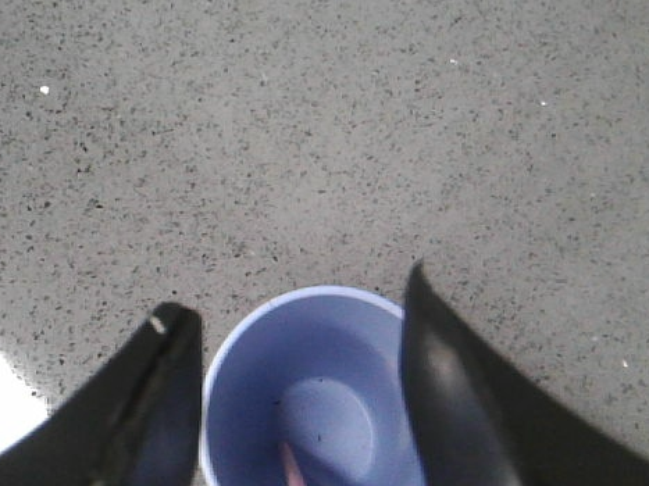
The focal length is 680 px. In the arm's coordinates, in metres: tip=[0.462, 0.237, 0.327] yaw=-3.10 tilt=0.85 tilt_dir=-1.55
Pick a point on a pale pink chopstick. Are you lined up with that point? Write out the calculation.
Pale pink chopstick: at (286, 457)
Where the gripper would land if lowered vertically: (294, 456)
Offset right in the picture ≈ -0.003 m
Offset up in the picture ≈ -0.001 m
Picture right, in the arm's axes = (cos(yaw), sin(yaw)) = (cos(-3.10), sin(-3.10)) = (-0.999, -0.042)
Picture up, in the arm's axes = (-sin(yaw), cos(yaw)) = (0.042, -0.999)
Move = offset right × picture right + offset up × picture up = -0.003 × (-0.999, -0.042) + (-0.001) × (0.042, -0.999) = (0.003, 0.001) m
Target = tip + move = (0.462, 0.237) + (0.003, 0.001) = (0.465, 0.238) m
Distance to move = √(0.003² + 0.001²) = 0.003 m
Lined up (within 0.02 m)? 0.003 < 0.02, so yes
